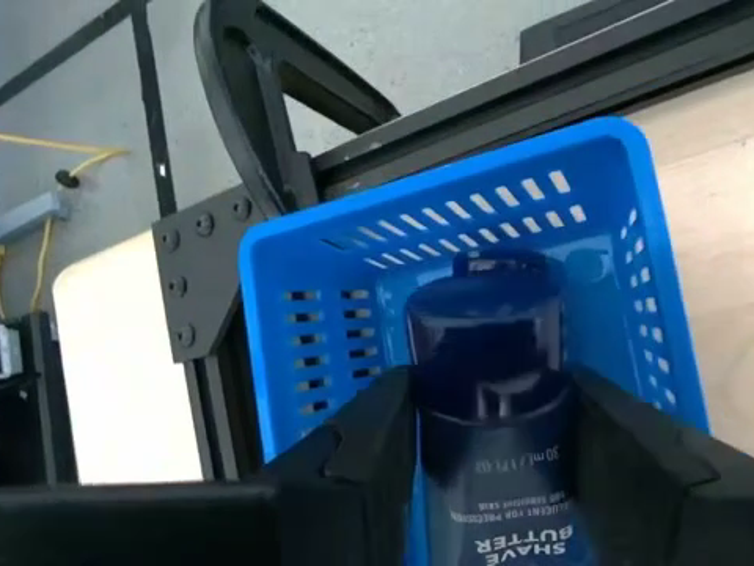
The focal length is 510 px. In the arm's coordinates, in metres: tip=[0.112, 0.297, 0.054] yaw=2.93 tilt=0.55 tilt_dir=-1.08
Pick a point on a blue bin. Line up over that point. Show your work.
Blue bin: pixel (555, 195)
Where the gripper would land: (483, 378)
Error right in the image ≈ 0.012 m
Error up in the image ≈ 0.046 m
Image right, in the arm's axes = (cos(yaw), sin(yaw)) = (cos(2.93), sin(2.93)) = (-0.978, 0.210)
Image up, in the arm's axes = (-sin(yaw), cos(yaw)) = (-0.210, -0.978)
Move = error right × image right + error up × image up = 0.012 × (-0.978, 0.210) + 0.046 × (-0.210, -0.978) = (-0.021, -0.042) m
Target = tip + move = (0.112, 0.297) + (-0.021, -0.042) = (0.091, 0.255) m
Length of the move = √((-0.021)² + (-0.042)²) = 0.047 m
Already lined up (within 0.02 m)? 0.047 ≥ 0.02, so no
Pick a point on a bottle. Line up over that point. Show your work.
Bottle: pixel (489, 379)
Where the gripper would land: (483, 378)
Error right in the image ≈ 0.008 m
Error up in the image ≈ 0.003 m
Image right, in the arm's axes = (cos(yaw), sin(yaw)) = (cos(2.93), sin(2.93)) = (-0.978, 0.210)
Image up, in the arm's axes = (-sin(yaw), cos(yaw)) = (-0.210, -0.978)
Move = error right × image right + error up × image up = 0.008 × (-0.978, 0.210) + 0.003 × (-0.210, -0.978) = (-0.008, -0.001) m
Target = tip + move = (0.112, 0.297) + (-0.008, -0.001) = (0.104, 0.296) m
Length of the move = √((-0.008)² + (-0.001)²) = 0.008 m
Already lined up (within 0.02 m)? 0.008 < 0.02, so yes
